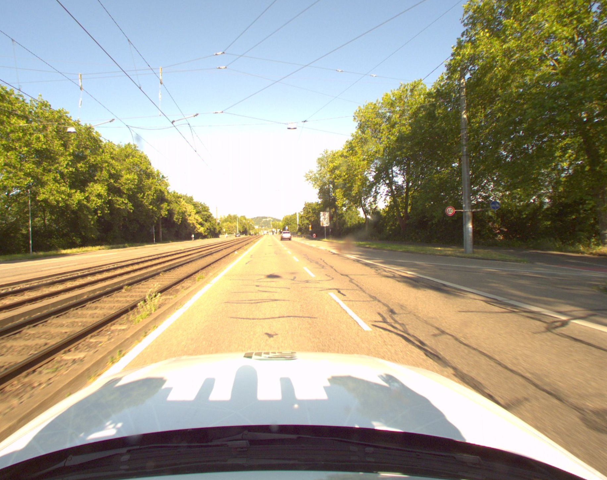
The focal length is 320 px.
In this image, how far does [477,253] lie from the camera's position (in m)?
21.6

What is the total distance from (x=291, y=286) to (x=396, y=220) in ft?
127

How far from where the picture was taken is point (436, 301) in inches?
287

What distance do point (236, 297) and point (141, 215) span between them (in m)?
53.5

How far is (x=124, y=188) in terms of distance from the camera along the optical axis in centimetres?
4489

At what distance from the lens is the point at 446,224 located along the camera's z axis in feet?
113

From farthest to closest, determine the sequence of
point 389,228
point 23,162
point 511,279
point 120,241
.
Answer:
point 120,241 → point 389,228 → point 23,162 → point 511,279

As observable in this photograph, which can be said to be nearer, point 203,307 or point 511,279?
point 203,307

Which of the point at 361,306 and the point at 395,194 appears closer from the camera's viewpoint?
the point at 361,306

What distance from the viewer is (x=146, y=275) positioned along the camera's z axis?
40.8 ft

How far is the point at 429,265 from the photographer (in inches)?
579

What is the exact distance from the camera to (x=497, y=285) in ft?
30.5

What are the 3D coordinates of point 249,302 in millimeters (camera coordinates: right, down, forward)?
(-1228, 1352, 7051)

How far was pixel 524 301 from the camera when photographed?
7.38 meters

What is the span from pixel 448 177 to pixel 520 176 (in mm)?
6162

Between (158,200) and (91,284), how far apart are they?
60.3 meters

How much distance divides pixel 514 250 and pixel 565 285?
52.7ft

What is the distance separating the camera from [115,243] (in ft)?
167

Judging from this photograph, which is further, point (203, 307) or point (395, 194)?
point (395, 194)

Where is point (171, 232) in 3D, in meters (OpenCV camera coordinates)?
(-31.51, -1.70, 72.86)

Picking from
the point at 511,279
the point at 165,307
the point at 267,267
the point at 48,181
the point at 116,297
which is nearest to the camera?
the point at 165,307

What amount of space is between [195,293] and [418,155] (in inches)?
1097

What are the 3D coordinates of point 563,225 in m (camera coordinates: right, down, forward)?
(18.40, -1.10, 25.59)
